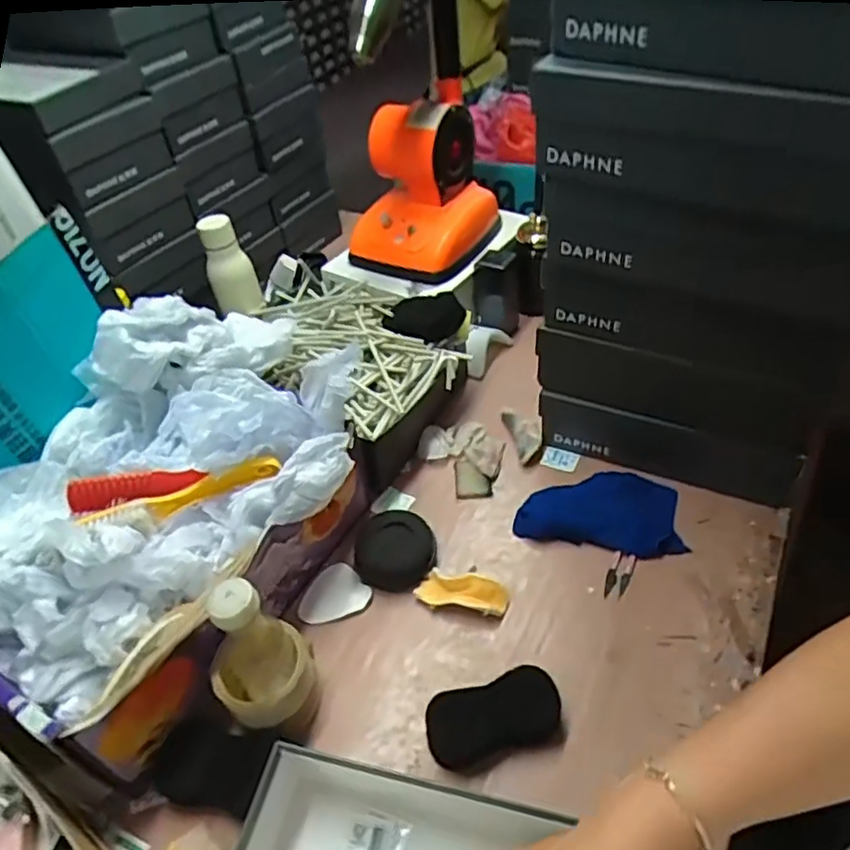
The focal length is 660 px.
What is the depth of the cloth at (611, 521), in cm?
78.7
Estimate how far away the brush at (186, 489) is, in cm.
66.6
